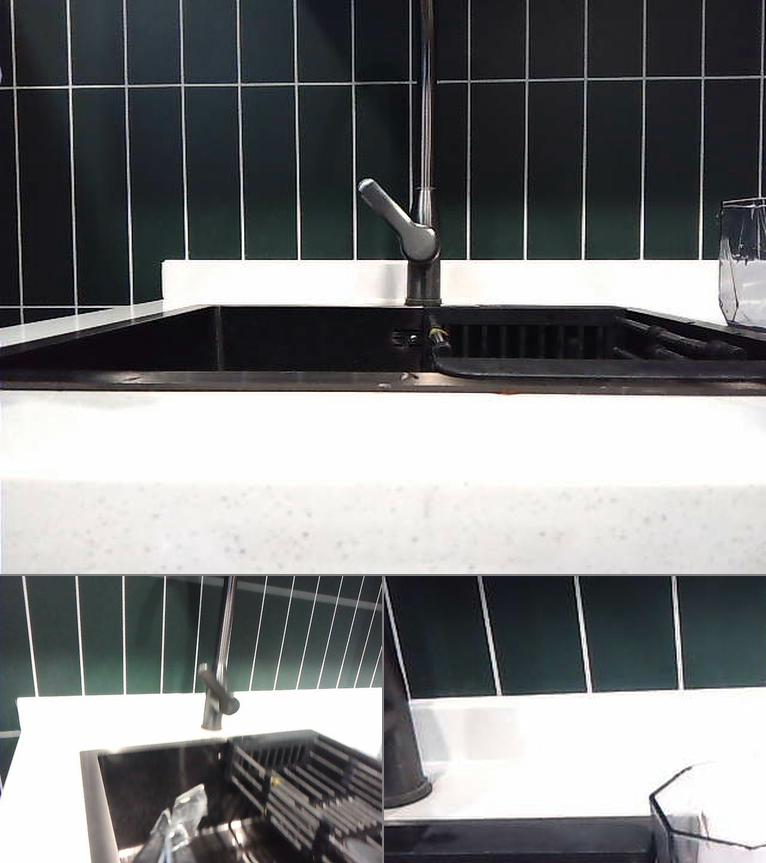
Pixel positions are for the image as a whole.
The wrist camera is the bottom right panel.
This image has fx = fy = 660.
### Estimate how far from the lens the spot at pixel (668, 610) is.
528 millimetres

### The spot at pixel (455, 714): more than 300 millimetres from the lens or not?
yes

### For this image, is the spot at pixel (399, 718) less than 260 millimetres away from the camera?
no

### Is the spot at pixel (708, 721) at a shallower depth than the spot at pixel (694, 831)?
no

### depth from camera for the spot at pixel (645, 768)
541 millimetres

